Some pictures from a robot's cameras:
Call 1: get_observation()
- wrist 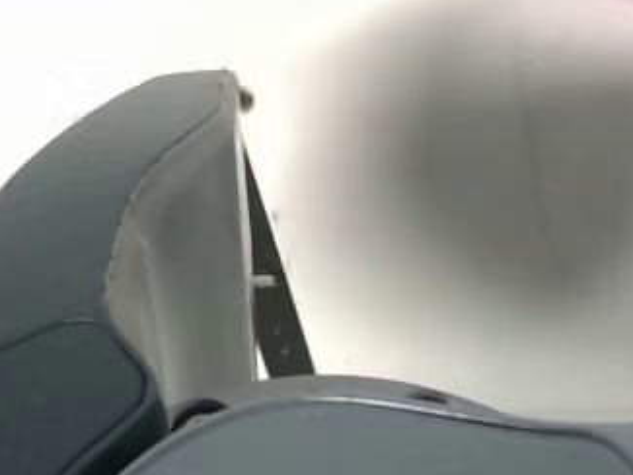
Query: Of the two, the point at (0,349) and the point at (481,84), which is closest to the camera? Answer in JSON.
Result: {"answer": "point at (0,349)"}
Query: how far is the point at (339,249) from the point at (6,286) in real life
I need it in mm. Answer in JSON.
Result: {"answer_mm": 206}
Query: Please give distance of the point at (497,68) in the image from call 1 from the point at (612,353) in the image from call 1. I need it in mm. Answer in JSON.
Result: {"answer_mm": 112}
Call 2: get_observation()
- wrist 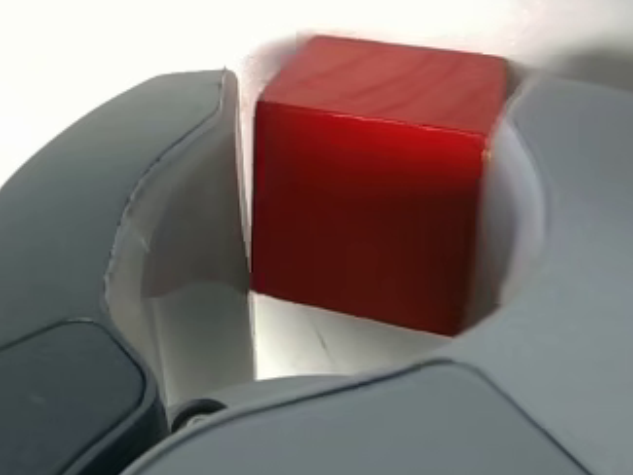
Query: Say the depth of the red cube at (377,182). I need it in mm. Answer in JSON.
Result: {"answer_mm": 123}
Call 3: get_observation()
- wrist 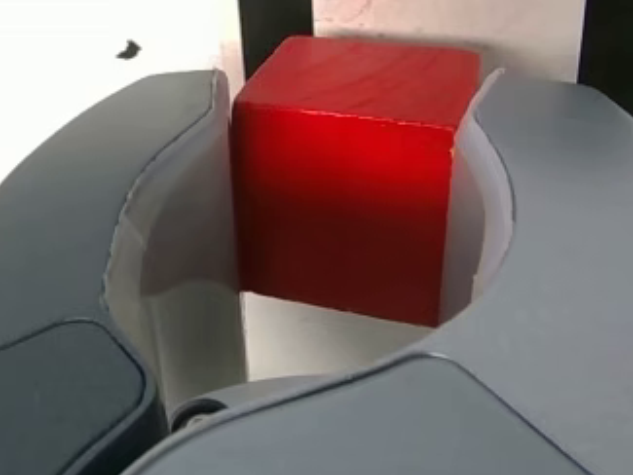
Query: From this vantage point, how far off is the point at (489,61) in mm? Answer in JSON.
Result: {"answer_mm": 182}
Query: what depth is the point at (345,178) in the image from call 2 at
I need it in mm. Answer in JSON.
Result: {"answer_mm": 124}
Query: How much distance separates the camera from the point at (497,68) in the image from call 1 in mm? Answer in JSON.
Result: {"answer_mm": 235}
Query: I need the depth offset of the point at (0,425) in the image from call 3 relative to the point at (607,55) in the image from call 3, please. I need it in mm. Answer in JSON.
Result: {"answer_mm": -113}
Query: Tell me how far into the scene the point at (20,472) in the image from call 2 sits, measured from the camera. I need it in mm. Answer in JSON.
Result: {"answer_mm": 63}
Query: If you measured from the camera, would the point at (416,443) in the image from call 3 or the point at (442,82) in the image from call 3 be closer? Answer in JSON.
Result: {"answer": "point at (416,443) in the image from call 3"}
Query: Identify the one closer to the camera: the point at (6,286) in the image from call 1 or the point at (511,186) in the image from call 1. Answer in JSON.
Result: {"answer": "point at (6,286) in the image from call 1"}
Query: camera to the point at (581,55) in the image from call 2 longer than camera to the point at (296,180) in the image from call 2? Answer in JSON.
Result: {"answer": true}
